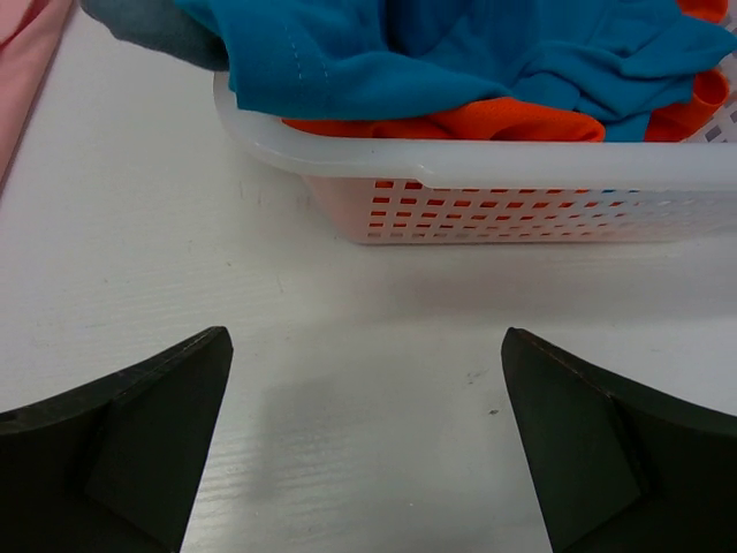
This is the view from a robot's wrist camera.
Operator: how far till the fingertips are even with the pink cloth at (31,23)
[1] 0.16 metres [2] 0.23 metres [3] 0.11 metres
Robot: [2] 0.23 metres
Operator: Suppose you drive the end effector forward by 0.02 metres. Would you still come up short of the basket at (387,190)?
[1] Yes [2] No
Robot: [1] Yes
Operator: For this frame, decide whether the end effector is aligned with the basket to within 0.05 metres.
[1] No [2] Yes
Robot: [2] Yes
Operator: How far laterally do the gripper fingers have to travel to be aligned with the pink cloth?
[1] left by 0.22 metres [2] right by 0.22 metres
Robot: [1] left by 0.22 metres
